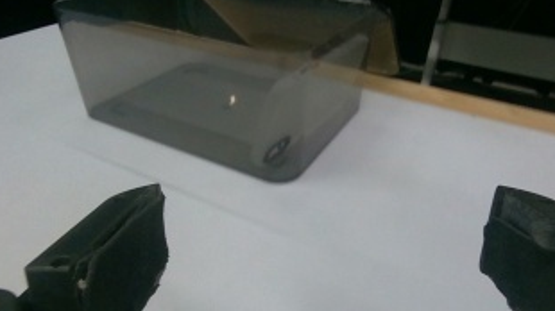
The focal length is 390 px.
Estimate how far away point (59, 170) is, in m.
0.296
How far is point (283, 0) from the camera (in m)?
0.389
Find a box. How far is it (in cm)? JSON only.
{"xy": [219, 63], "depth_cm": 25.2}
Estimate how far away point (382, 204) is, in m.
0.274
